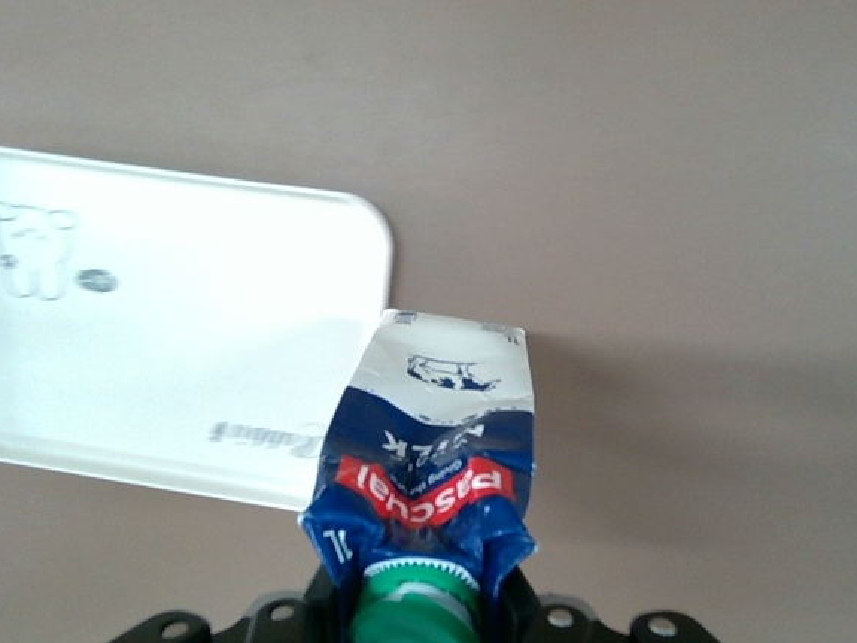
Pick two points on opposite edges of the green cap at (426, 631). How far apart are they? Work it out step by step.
True size ≈ 2.6 cm
Edge pixels: (351, 625), (475, 636)
Apparent size = √((475 − 351)² + (636 − 625)²) = 124 px
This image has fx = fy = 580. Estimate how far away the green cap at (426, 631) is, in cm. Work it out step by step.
Depth = focal length × true size / apparent size = 580 × 2.6 / 124 = 12.2 cm
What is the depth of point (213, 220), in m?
0.376
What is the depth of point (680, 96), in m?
0.341
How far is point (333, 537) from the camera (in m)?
0.126
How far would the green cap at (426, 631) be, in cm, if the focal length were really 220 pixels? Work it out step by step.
Depth = focal length × true size / apparent size = 220 × 2.6 / 124 = 4.6 cm
